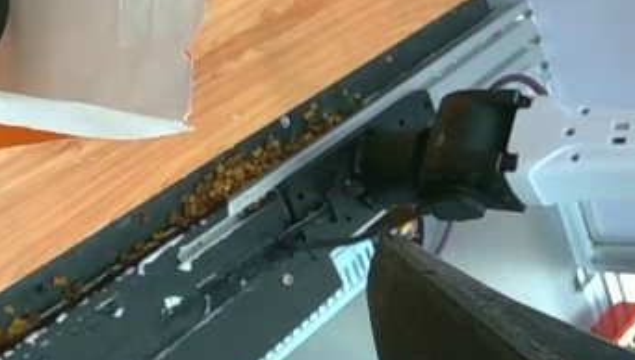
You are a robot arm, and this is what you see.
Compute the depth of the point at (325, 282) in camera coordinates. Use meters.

Roughly 0.661 meters.

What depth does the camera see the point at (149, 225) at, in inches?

About 21.9 inches from the camera.

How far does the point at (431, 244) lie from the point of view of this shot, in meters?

That's 0.769 meters.

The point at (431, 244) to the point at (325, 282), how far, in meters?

~0.146 meters

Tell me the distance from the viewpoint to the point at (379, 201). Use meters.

0.681 meters or so.

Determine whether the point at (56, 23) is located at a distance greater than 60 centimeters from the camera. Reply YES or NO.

NO

